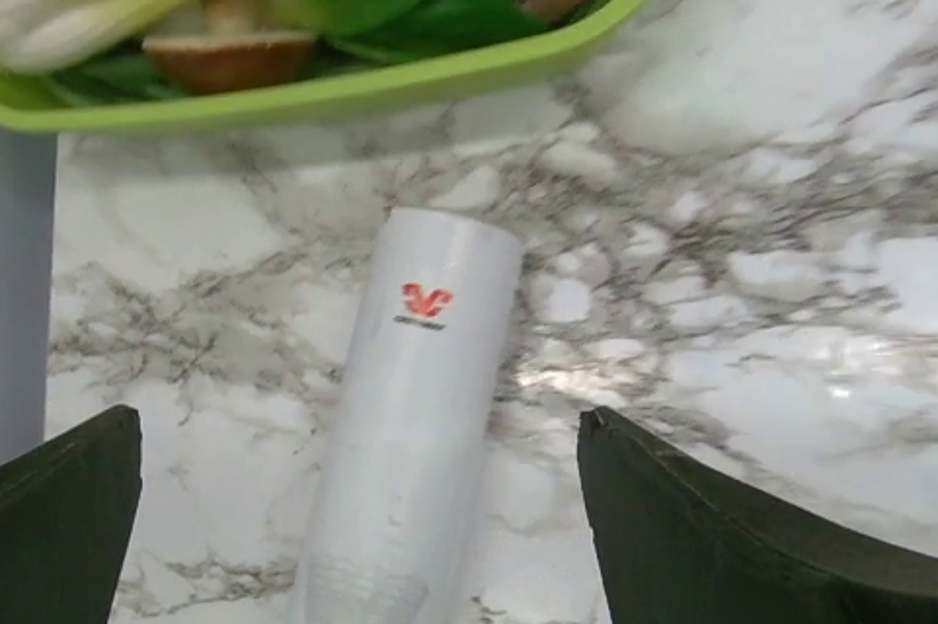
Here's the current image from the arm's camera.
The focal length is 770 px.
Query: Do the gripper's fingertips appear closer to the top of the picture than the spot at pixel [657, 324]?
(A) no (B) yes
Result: (A)
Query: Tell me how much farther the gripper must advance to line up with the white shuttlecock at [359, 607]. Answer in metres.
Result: 0.028 m.
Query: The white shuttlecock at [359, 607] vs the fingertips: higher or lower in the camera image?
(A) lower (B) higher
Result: (A)
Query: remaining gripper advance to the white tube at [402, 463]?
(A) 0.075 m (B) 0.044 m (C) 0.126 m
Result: (A)
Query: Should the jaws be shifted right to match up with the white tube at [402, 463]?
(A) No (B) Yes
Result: (B)
